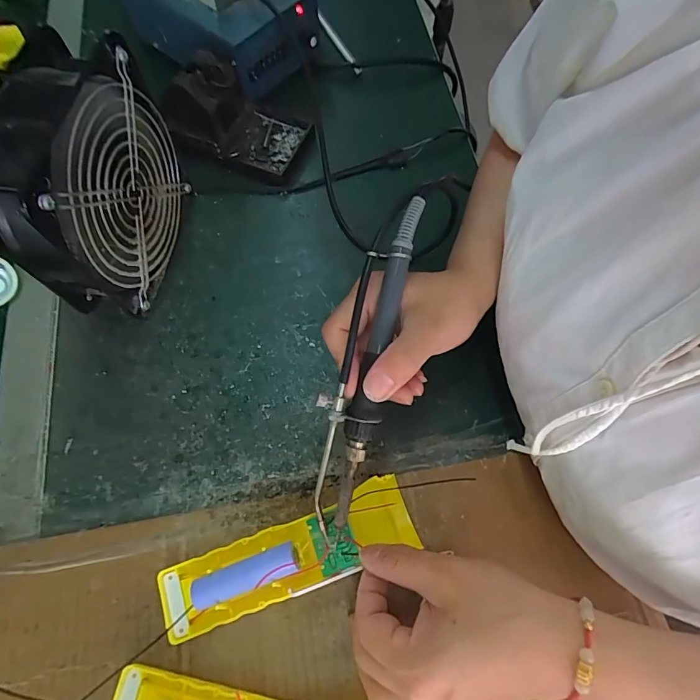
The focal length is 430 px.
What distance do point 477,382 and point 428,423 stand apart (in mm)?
51

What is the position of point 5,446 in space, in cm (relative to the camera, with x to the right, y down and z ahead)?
(-24.1, 6.8, 30.4)

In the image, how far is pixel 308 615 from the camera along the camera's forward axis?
0.900 feet

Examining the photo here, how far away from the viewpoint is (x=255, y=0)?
323 millimetres

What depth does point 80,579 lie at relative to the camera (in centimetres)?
27.4

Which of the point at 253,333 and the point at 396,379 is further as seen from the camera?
the point at 253,333

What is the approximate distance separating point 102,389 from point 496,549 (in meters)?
0.304

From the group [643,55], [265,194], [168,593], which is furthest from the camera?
[265,194]

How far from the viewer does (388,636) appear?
0.701ft

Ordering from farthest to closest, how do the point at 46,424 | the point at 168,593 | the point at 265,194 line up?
the point at 265,194
the point at 46,424
the point at 168,593

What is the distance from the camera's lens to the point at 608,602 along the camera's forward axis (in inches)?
10.92

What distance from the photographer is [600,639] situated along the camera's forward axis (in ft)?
0.628

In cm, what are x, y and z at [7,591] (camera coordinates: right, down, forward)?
(-21.1, 14.9, 26.8)

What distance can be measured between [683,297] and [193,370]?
0.306 m

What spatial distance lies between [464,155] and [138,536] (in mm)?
437

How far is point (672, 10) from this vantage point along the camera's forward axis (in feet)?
0.547

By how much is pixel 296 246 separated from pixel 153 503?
0.231 metres

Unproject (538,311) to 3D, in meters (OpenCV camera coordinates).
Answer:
(0.106, -0.022, 0.244)

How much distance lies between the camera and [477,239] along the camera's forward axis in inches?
11.97

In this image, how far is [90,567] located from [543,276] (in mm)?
329

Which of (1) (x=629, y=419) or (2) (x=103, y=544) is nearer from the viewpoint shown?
(1) (x=629, y=419)

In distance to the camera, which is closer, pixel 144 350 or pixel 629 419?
pixel 629 419

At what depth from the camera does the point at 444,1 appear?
83.2cm
